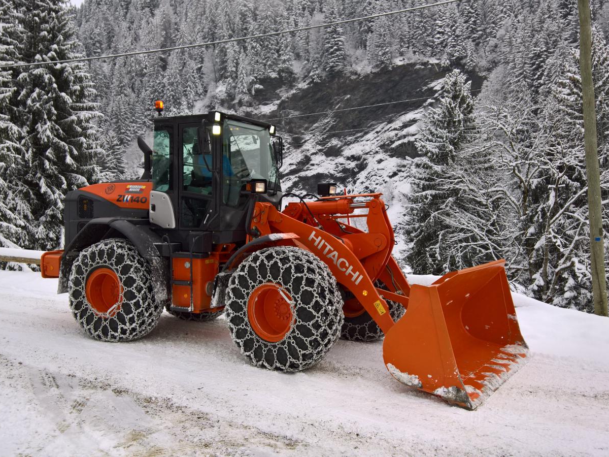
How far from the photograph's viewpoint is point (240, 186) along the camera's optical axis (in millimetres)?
5371

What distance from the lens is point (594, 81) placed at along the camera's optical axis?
19.6 m

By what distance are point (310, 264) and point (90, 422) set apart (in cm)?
221

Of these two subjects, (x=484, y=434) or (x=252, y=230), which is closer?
(x=484, y=434)

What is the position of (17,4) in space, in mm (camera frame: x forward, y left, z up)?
(18011, 10840, 8444)

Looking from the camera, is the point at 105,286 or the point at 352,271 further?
the point at 105,286

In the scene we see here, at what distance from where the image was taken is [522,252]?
15.9m

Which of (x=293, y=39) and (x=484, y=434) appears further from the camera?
(x=293, y=39)

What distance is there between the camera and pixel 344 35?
73.2 metres

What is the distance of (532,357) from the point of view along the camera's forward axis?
5.16 metres

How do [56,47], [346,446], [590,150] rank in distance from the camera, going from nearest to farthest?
[346,446], [590,150], [56,47]

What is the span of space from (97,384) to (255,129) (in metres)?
3.17

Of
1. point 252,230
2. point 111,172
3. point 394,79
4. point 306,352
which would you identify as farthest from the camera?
point 394,79

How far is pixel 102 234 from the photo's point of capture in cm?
626

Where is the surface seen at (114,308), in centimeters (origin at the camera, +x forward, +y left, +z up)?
(554, 219, -93)

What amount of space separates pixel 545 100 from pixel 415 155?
31569 mm

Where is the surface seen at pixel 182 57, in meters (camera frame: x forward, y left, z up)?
(72.03, 18.22, 25.53)

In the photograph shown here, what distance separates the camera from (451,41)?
64.9 meters

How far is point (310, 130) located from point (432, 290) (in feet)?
194

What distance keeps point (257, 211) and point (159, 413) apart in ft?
7.78

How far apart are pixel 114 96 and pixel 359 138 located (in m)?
34.1

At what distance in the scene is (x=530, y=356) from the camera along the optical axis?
203 inches

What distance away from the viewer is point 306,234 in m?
5.04
